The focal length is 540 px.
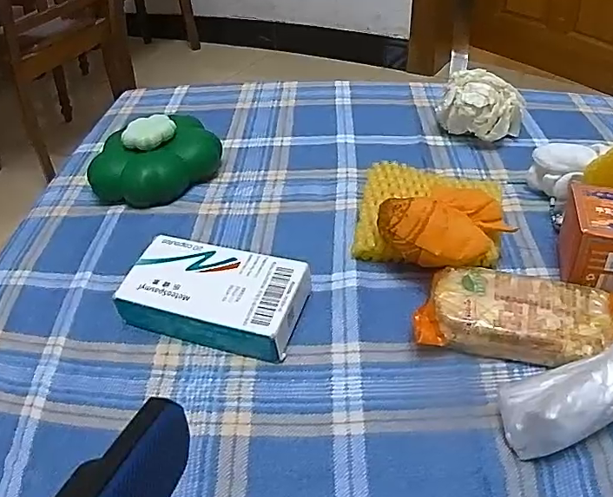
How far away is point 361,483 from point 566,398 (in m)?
0.086

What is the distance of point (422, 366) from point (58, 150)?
1.689 m

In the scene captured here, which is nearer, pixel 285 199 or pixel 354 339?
pixel 354 339

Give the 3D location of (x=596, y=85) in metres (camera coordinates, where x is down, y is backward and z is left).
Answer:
(-0.638, -1.755, -1.081)

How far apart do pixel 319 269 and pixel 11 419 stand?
0.183m

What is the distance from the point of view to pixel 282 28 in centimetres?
204.4

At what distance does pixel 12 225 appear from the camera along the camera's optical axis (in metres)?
1.331

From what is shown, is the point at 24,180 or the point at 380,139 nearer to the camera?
the point at 380,139

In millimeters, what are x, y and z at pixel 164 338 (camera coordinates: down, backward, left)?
(44, -260, 72)

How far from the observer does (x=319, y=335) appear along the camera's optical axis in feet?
0.835

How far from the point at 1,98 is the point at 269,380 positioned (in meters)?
2.425

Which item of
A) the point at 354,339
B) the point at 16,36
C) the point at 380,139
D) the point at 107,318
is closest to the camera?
the point at 354,339

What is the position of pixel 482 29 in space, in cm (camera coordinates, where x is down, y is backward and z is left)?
(-92.2, -200.9, -70.1)

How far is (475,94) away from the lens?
0.361m

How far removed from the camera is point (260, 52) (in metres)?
2.113

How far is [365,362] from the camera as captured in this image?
0.239 m

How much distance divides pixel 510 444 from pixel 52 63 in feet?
4.617

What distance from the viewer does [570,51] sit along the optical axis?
176.8 cm

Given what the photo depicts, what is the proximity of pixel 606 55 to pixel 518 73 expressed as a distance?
355 millimetres

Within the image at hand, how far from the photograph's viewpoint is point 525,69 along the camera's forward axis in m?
1.901

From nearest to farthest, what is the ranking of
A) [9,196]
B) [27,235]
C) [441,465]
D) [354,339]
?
[441,465]
[354,339]
[27,235]
[9,196]

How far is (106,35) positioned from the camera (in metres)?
1.374

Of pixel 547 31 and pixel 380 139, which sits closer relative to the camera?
pixel 380 139
